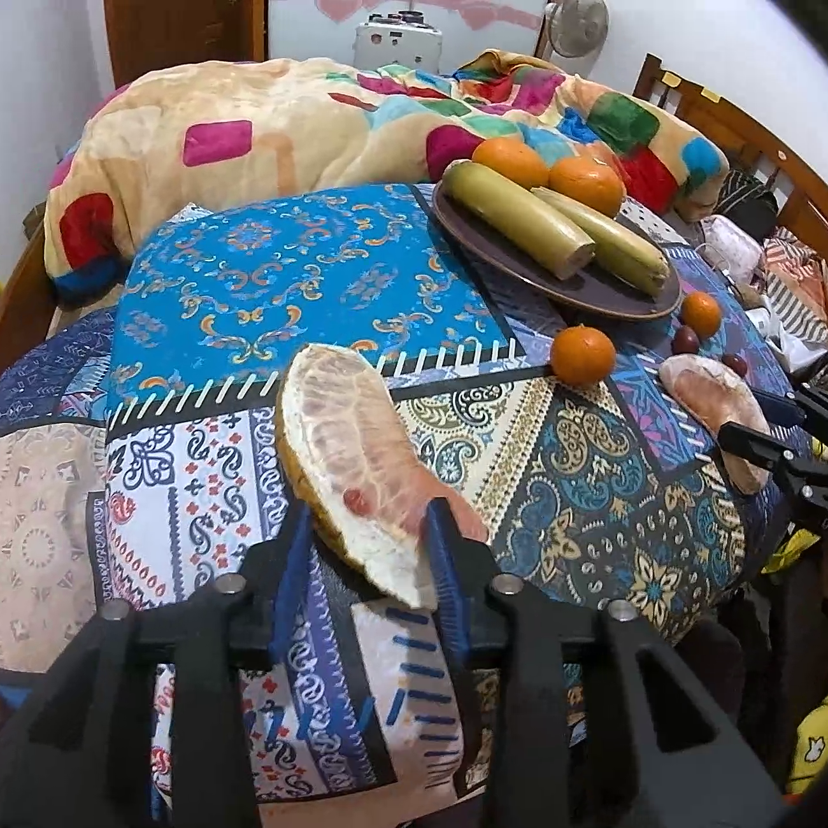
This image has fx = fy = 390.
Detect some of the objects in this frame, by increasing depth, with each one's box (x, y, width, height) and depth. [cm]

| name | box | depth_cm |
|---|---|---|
| large orange fruit | [550, 325, 66, 60] | 16.2 |
| brown plate | [433, 182, 248, 138] | 21.5 |
| large orange fruit | [548, 156, 78, 62] | 22.5 |
| large orange fruit | [471, 137, 78, 52] | 23.1 |
| colorful patchwork blanket | [45, 50, 683, 254] | 38.6 |

